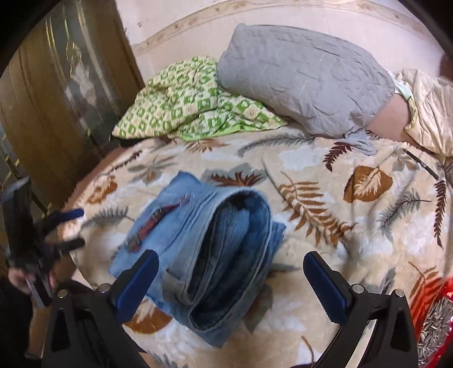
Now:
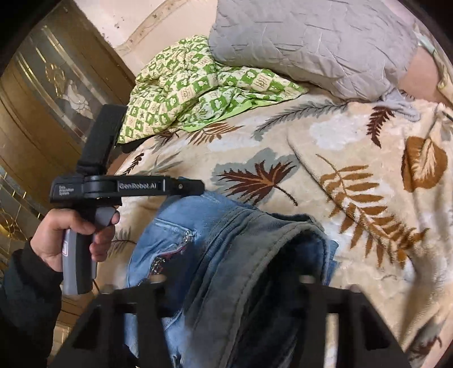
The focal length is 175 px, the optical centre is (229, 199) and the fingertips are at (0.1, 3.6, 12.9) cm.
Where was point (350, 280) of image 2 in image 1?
[294, 251]
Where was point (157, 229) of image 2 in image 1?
[162, 196]
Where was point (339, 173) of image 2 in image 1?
[295, 185]
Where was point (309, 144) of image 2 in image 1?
[277, 164]
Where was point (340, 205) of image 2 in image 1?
[291, 204]
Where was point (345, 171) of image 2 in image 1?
[299, 184]
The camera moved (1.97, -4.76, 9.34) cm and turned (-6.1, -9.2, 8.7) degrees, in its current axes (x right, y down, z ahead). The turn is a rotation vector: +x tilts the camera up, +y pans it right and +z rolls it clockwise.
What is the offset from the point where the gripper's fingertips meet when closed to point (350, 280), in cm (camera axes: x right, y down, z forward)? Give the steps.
Same point in image 1: (294, 251)
Lens distortion: too large to triangulate
Depth by eye ≈ 13.0 cm
Right of the camera ≈ 12.2 cm
Down from the camera ≈ 8.1 cm
Offset = (right, down, depth) − fingertips = (12.2, 8.1, 13.0) − (0.1, 3.6, 12.9) = (12.1, 4.5, 0.1) cm
Between the fingers? no
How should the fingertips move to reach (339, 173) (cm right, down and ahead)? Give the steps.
Same point in image 1: (295, 185)
Lens distortion: too large to triangulate
Depth by eye ≈ 20.1 cm
Right of the camera ≈ 15.0 cm
Down from the camera ≈ -3.6 cm
Offset = (right, down, depth) − fingertips = (15.0, -3.6, 20.1) − (0.1, 3.6, 12.9) = (14.9, -7.2, 7.2) cm
Between the fingers? no
